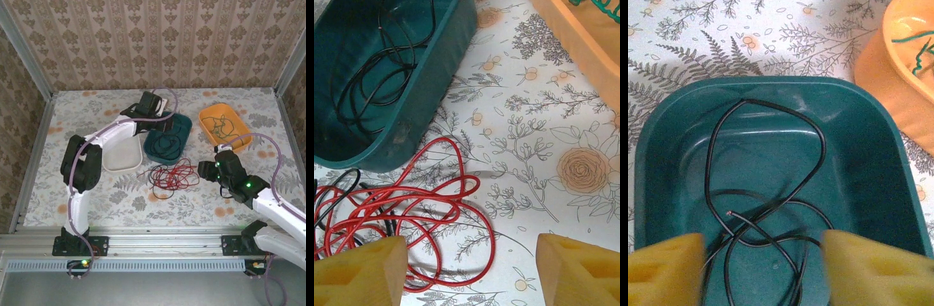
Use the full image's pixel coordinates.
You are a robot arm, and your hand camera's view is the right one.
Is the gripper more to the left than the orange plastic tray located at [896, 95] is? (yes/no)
yes

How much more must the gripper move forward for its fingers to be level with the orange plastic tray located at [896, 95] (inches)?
5 in

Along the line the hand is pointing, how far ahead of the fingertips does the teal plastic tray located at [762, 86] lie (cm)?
9 cm

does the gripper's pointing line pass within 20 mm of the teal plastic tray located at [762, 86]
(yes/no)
no

